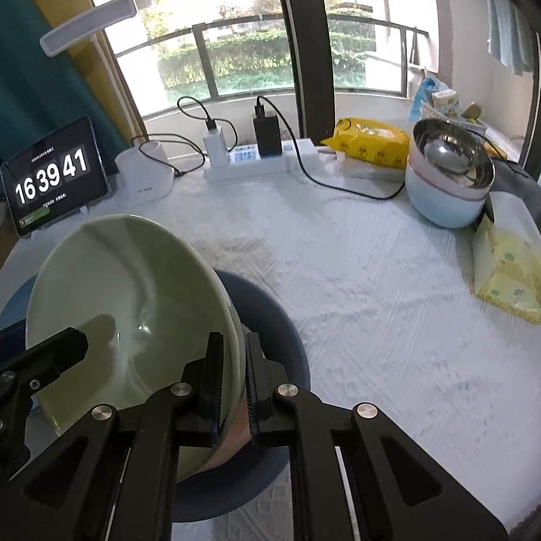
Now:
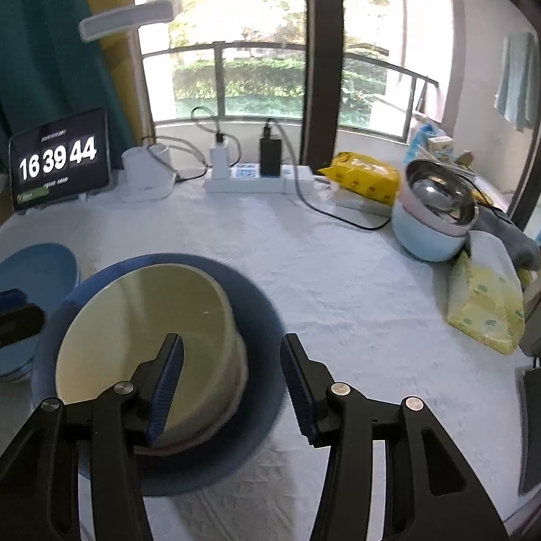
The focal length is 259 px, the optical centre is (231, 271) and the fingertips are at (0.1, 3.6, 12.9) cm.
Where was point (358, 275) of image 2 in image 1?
[377, 253]
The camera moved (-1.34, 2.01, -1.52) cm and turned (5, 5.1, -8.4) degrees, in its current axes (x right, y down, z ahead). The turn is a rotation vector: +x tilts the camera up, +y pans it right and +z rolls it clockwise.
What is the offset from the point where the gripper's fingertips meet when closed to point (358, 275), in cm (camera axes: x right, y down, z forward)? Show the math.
Same point in image 1: (377, 253)
Lens distortion: significant, but it mostly cancels in the depth
Corrected for the turn = (377, 253) rotated by (-5, -5.1, 8.4) degrees = (348, 295)
Parallax in y = 295 - 275 = 20 px
Pixels from centre = 295 - 271 = 24 px
Depth = (focal length · move down - pixels from centre · move ahead) / parallax = (259 · 2.01 - 24 · (-1.52)) / 20 = (520.59 - (-36.48)) / 20 = 557.07 / 20 = 27.9 cm
Right of the camera ≈ 15.0 cm
Down from the camera ≈ 0.5 cm
Offset = (right, down, depth) - fingertips = (15.0, 0.5, 27.9) - (0.1, 3.6, 12.9) = (14.9, -3.1, 15.0) cm
If I closed now, would that point be between the fingertips? no
